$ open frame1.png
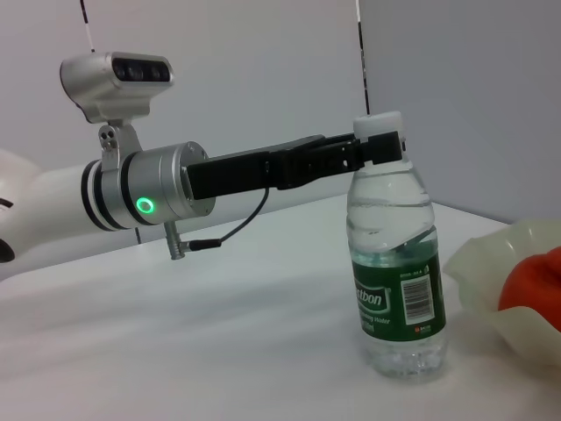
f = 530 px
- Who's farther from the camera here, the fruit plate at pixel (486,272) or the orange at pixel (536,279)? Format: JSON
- {"answer": "fruit plate"}
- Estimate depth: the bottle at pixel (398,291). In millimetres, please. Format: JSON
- {"answer_mm": 349}
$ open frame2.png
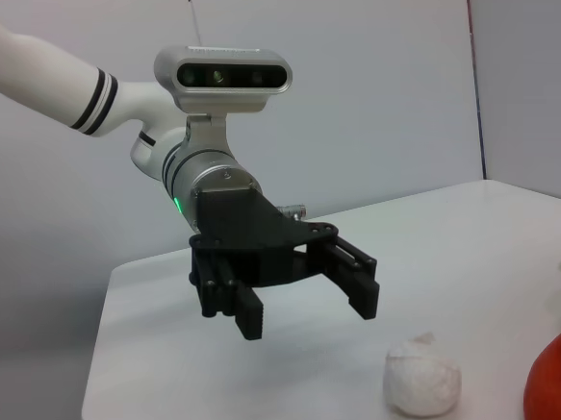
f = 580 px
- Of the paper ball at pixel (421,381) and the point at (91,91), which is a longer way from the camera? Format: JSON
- {"answer": "point at (91,91)"}
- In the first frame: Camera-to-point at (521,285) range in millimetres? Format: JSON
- {"answer_mm": 376}
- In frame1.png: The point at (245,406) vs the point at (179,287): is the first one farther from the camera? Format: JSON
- {"answer": false}
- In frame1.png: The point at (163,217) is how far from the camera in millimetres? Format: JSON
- {"answer_mm": 397}
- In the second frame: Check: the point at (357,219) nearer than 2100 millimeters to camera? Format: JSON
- {"answer": true}
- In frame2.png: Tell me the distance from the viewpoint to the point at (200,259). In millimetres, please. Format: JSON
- {"answer_mm": 362}
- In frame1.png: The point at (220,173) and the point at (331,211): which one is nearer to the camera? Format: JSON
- {"answer": "point at (220,173)"}
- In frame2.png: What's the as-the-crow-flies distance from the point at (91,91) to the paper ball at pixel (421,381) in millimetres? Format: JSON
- {"answer_mm": 355}
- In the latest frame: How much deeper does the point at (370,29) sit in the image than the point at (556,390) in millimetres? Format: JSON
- {"answer_mm": 526}
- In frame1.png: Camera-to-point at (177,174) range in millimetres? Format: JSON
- {"answer_mm": 376}
